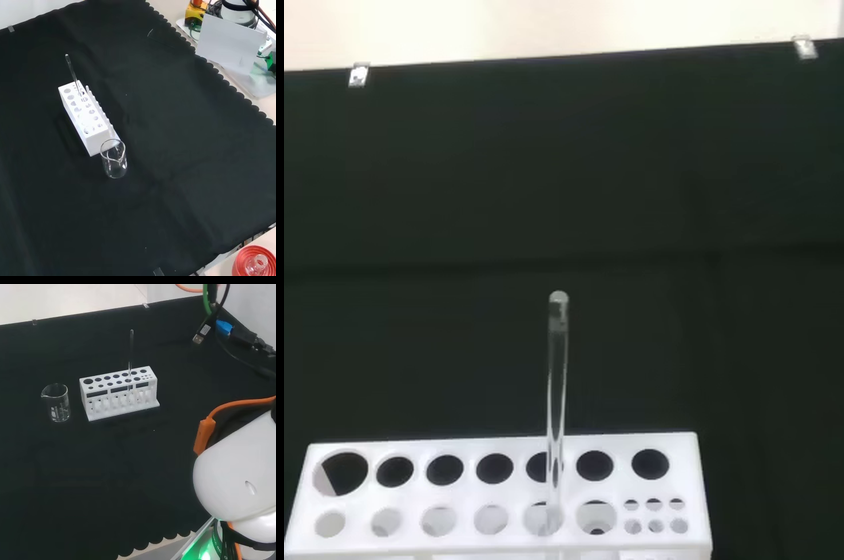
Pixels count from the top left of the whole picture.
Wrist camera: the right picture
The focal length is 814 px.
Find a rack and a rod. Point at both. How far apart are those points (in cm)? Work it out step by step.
Rack: at (501, 528), depth: about 44.7 cm
Rod: at (557, 400), depth: about 37.6 cm
Gap in the image plane: about 8.3 cm
Depth gap = 44.7 - 37.6 = 7.1 cm
Distance = sqrt(gap in the image plane^2 + depth gap^2) = sqrt(8.3^2 + 7.1^2) = 10.9 cm
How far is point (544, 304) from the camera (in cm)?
66.9
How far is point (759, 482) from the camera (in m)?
0.55
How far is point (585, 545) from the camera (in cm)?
42.8
